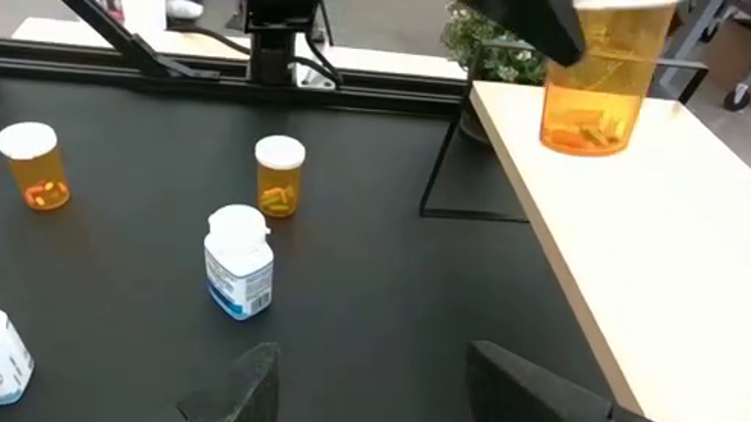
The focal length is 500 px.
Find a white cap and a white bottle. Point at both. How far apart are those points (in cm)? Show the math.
White cap: at (281, 151), depth ≈ 45.0 cm
White bottle: at (236, 249), depth ≈ 35.2 cm
Difference in the image plane ≈ 9.7 cm
Depth difference = 45.0 - 35.2 = 9.8 cm
Total distance = sqrt(difference in the image plane^2 + depth difference^2) = sqrt(9.7^2 + 9.8^2) = 13.8 cm
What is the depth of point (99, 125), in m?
0.549
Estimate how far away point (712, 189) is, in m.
0.339
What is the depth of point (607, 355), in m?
0.234
